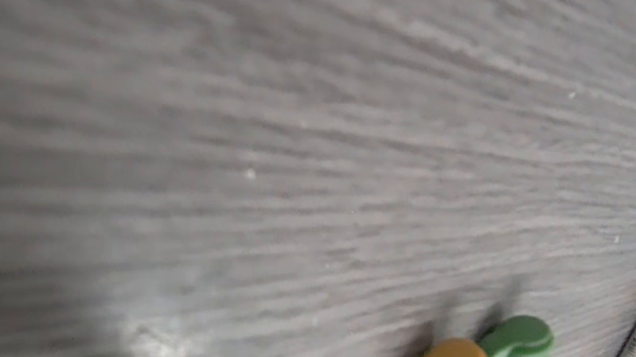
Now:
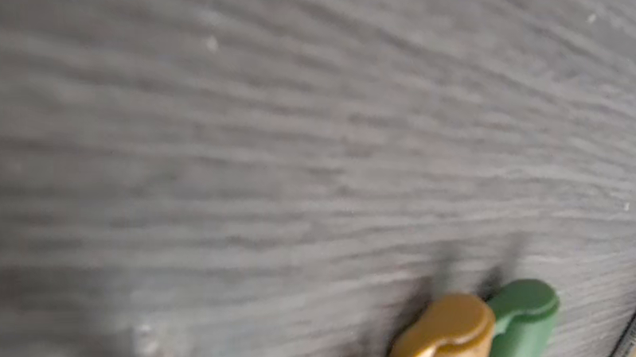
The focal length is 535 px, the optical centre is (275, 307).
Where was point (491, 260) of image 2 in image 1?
[489, 300]
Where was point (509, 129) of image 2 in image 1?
[500, 194]
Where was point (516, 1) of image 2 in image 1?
[501, 95]
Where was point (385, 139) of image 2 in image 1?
[390, 219]
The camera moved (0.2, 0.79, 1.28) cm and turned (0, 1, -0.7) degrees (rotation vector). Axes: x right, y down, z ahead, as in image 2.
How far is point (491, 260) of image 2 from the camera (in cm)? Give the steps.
Match in image 1: (489, 300)
Lens distortion: small
Corrected for the turn = (489, 300) rotated by (0, -1, 0.7) degrees = (478, 303)
Parallax in y = 303 - 260 = 43 px
Pixels from centre = 303 - 307 = -4 px
Depth = (focal length * move down - pixels from centre * move ahead) / parallax = (535 * 0.79 - (-4) * 1.28) / 43 = (422.65 - (-5.12)) / 43 = 427.77 / 43 = 9.9 cm
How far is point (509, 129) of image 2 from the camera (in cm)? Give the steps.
Match in image 1: (500, 194)
Lens distortion: small, but non-square pixels can throw off triangulation
Depth by eye ~ 8.6 cm
